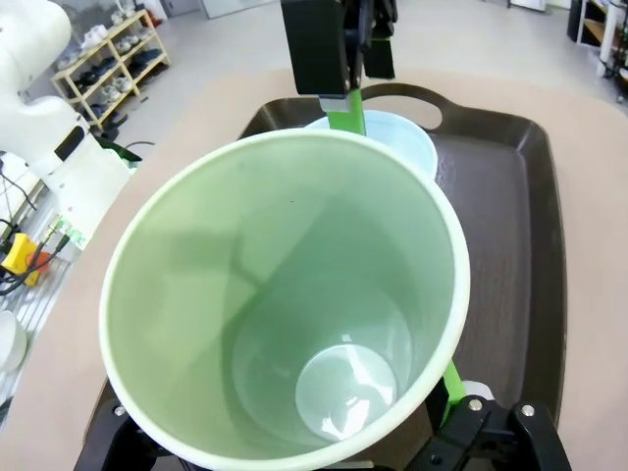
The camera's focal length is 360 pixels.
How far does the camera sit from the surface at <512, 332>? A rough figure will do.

20 cm

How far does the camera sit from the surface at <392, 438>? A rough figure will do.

17 cm

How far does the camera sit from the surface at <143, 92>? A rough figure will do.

255 cm

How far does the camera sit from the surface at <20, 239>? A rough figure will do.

50 cm

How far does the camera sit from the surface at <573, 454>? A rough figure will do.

15 cm

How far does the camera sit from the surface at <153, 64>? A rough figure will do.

258 cm

